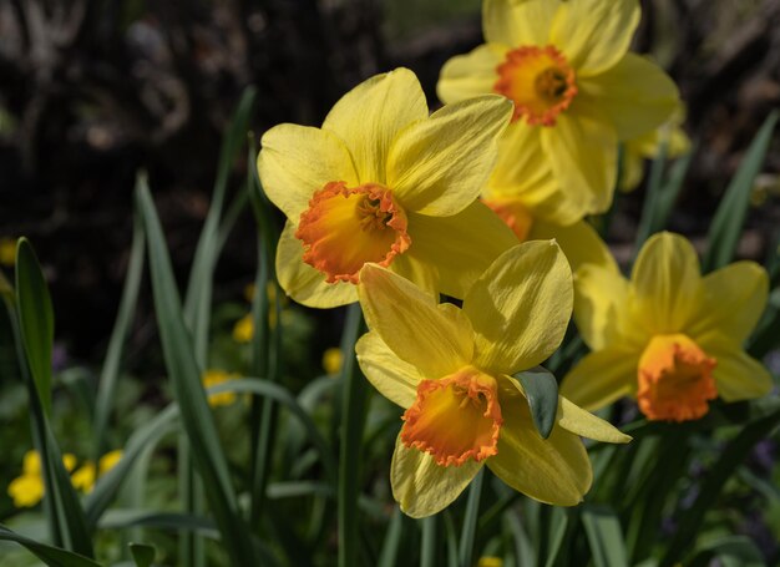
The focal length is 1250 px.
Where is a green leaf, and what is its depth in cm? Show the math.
Location: (35, 319)
Edges: (24, 238), (47, 416)
Span in pixels = √((47 − 24)² + (416 − 238)²) = 179 px
Real span ≈ 5.7 cm
Distance from the camera = focal length × real span ÷ span in pixels = 1250 × 5.7 ÷ 179 = 39.8 cm
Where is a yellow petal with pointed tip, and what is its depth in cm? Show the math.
Location: (520, 307)
Edges: (494, 371), (550, 241)
Span in pixels = √((550 − 494)² + (371 − 241)²) = 142 px
Real span ≈ 3.8 cm
Distance from the camera = focal length × real span ÷ span in pixels = 1250 × 3.8 ÷ 142 = 33.5 cm
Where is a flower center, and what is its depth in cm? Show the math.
Location: (351, 229)
Edges: (303, 243), (405, 214)
Span in pixels = √((405 − 303)² + (243 − 214)²) = 106 px
Real span ≈ 3.0 cm
Distance from the camera = focal length × real span ÷ span in pixels = 1250 × 3.0 ÷ 106 = 35.4 cm
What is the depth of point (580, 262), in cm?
42.7
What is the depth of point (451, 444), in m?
0.337
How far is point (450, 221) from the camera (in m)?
0.355
